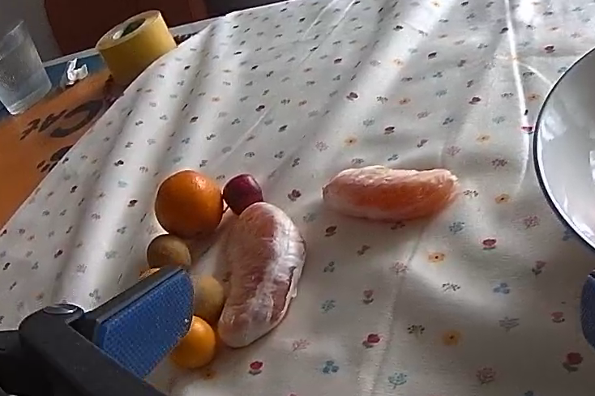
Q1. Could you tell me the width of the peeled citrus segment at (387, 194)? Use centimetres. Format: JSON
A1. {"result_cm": 2.8}

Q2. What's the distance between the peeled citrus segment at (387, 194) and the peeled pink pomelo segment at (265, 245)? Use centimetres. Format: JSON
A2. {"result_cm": 6.8}

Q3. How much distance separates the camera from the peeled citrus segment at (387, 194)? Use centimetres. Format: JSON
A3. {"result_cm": 30.8}

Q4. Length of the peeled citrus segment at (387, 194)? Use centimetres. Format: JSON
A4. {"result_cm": 7.1}

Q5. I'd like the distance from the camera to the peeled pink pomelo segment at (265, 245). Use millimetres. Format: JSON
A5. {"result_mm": 301}

